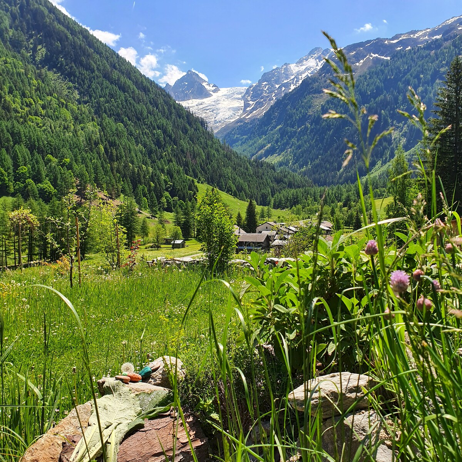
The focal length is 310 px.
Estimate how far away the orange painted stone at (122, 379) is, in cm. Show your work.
Opposite edges: (114, 378), (130, 379)
True size ≈ 11.9 cm
Apparent size = √((130 - 114)² + (379 - 378)²) = 16 px
Depth = focal length × true size / apparent size = 310 × 11.9 / 16 = 230.6 cm
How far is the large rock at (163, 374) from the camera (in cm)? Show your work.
Opposite edges: (150, 375), (185, 375)
True size ≈ 28.5 cm
Apparent size = 185 - 150 = 35 px
Depth = focal length × true size / apparent size = 310 × 28.5 / 35 = 252.4 cm
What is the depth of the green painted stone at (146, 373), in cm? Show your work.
Opposite edges: (141, 376), (151, 368)
True size ≈ 11.3 cm
Apparent size = √((151 - 141)² + (376 - 368)²) = 13 px
Depth = focal length × true size / apparent size = 310 × 11.3 / 13 = 269.5 cm
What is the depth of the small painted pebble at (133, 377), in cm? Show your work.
Opposite edges: (127, 376), (141, 376)
True size ≈ 11.2 cm
Apparent size = 141 - 127 = 14 px
Depth = focal length × true size / apparent size = 310 × 11.2 / 14 = 248.0 cm
